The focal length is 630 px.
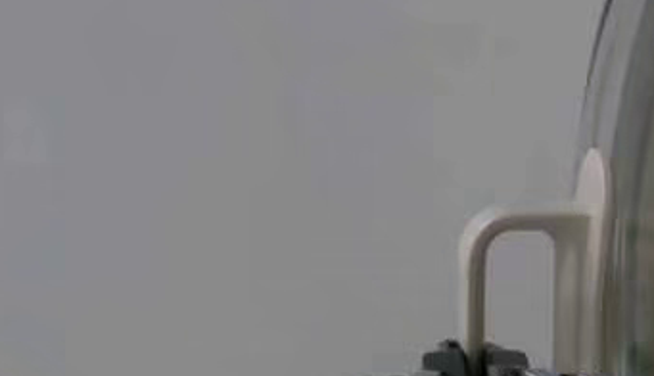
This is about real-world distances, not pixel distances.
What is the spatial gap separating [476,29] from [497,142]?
99 mm

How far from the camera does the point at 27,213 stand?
1.961 feet

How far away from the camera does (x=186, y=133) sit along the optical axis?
57.6cm

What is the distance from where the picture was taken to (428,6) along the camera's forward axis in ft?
1.78

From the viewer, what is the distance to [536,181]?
20.55 inches

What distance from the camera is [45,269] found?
0.59m

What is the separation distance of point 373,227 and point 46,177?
286 mm

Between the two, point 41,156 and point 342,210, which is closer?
point 342,210

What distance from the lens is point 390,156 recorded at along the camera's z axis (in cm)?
54.7

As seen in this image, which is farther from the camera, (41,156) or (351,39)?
(41,156)

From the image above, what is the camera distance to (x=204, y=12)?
1.892ft

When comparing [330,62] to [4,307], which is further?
[4,307]

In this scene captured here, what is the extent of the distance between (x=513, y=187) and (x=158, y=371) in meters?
0.35

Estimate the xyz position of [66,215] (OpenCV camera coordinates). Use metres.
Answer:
(-0.221, 0.025, 0.592)

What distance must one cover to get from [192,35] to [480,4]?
250 millimetres

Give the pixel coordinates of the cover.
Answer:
[626,139]

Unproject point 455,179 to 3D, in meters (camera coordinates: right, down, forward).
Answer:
(0.112, -0.007, 0.536)

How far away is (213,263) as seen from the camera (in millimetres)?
568
